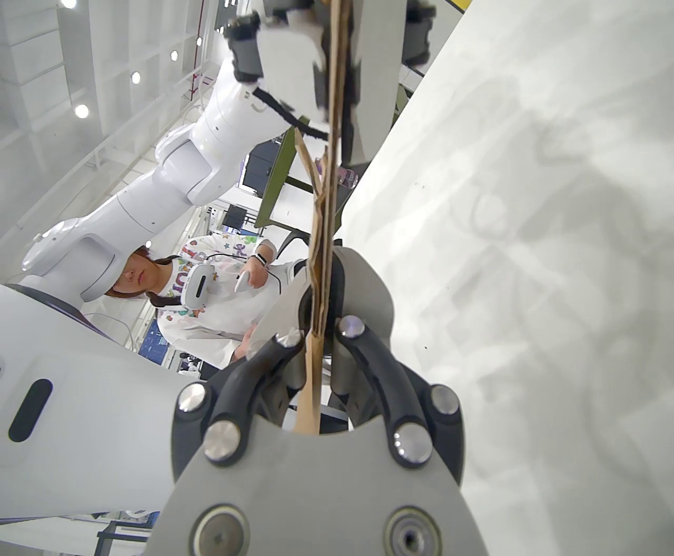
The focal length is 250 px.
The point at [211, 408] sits 6.7 cm from the camera.
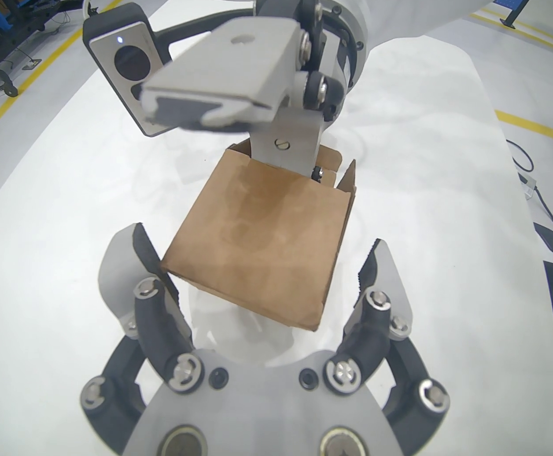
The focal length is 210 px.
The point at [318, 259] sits 10.4 cm from the camera.
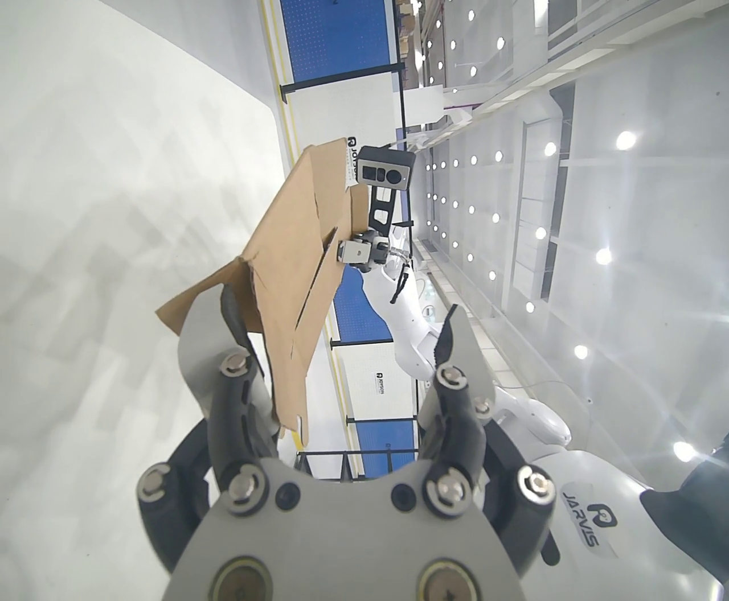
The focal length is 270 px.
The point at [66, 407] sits 15.6 cm from the camera.
